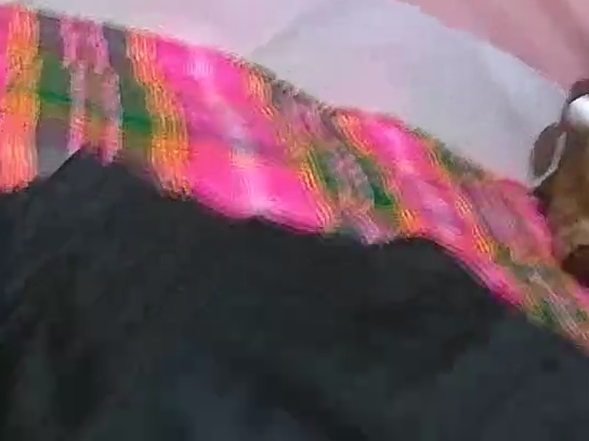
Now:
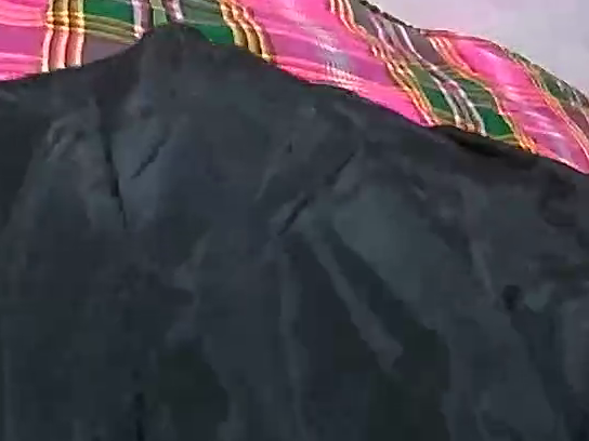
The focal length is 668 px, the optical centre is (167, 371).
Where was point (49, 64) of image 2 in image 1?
[10, 146]
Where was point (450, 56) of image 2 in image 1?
[353, 133]
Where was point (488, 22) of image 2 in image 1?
[396, 97]
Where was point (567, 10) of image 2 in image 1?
[470, 90]
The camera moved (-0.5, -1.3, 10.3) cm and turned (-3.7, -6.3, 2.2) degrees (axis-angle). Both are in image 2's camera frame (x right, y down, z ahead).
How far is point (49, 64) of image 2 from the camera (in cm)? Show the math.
In image 1: (10, 146)
Lens distortion: too large to triangulate
Depth ≈ 35.2 cm
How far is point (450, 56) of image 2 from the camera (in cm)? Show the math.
In image 1: (353, 133)
Lens distortion: too large to triangulate
Depth ≈ 60.8 cm
